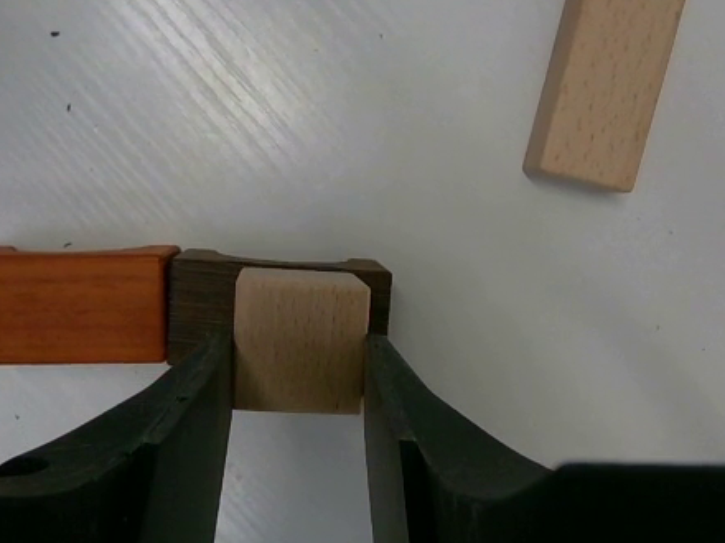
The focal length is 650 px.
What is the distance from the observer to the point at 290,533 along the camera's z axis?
8.35 inches

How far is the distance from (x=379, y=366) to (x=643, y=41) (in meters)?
0.133

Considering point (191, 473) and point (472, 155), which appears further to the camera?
point (472, 155)

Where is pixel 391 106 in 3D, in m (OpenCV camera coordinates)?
(0.009, -0.051, 0.198)

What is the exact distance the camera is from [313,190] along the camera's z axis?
0.198 meters

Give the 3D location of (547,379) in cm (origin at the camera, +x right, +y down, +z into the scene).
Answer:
(6.0, 3.5, 21.5)

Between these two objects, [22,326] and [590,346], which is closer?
[22,326]

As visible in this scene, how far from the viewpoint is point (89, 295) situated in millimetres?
166

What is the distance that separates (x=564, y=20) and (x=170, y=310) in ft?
0.471

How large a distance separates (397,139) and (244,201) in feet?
0.166

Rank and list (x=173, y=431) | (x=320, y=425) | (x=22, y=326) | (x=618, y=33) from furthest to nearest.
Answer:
(x=320, y=425)
(x=618, y=33)
(x=22, y=326)
(x=173, y=431)

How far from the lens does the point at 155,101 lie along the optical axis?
18.9 cm

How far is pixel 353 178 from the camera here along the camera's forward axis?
7.85 inches

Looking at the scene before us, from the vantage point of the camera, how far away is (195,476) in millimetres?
104

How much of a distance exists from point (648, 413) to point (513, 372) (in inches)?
1.94

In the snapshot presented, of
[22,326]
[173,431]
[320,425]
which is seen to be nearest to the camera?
[173,431]

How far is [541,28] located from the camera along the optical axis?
200 millimetres

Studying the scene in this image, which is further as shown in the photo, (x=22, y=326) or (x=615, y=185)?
(x=615, y=185)

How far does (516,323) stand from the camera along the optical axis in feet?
0.694

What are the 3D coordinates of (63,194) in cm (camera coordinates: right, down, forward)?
(-9.0, -2.3, 19.0)

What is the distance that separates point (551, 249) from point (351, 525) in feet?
0.365

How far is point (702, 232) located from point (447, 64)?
100mm

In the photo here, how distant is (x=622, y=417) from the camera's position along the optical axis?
8.67 inches
